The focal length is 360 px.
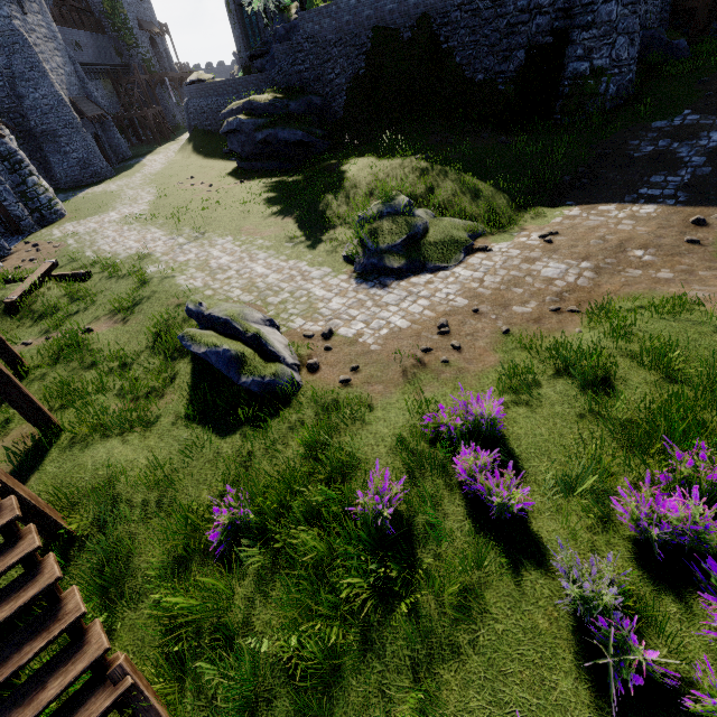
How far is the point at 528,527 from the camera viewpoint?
4.00m

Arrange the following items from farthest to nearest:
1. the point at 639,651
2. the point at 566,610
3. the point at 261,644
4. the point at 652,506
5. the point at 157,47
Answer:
the point at 157,47 > the point at 261,644 > the point at 652,506 > the point at 566,610 > the point at 639,651

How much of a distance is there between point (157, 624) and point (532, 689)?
3838 mm

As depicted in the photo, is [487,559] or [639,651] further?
[487,559]

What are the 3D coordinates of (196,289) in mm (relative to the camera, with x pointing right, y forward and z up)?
(-4787, 10602, 2037)

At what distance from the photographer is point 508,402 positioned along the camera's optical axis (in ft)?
18.7

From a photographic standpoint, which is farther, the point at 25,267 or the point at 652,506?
the point at 25,267

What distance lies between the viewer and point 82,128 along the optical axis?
88.9 feet

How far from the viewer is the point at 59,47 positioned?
29.2m

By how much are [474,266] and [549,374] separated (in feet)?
15.4

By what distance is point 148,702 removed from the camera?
10.5 ft

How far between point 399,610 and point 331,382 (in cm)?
391

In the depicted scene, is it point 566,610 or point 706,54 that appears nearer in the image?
point 566,610

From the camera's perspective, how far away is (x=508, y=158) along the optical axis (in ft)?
44.5

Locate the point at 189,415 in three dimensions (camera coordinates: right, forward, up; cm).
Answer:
(-311, 662, -104)

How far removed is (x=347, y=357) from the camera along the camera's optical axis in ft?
24.2

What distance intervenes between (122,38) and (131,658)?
63035mm

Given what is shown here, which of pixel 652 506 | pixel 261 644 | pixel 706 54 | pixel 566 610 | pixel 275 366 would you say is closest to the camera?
pixel 566 610

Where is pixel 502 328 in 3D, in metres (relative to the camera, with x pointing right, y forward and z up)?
(2.99, 7.44, 0.62)

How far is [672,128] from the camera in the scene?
11.6 metres

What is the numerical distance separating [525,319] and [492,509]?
474 cm

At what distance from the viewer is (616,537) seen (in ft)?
12.0

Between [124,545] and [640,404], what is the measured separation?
22.7ft
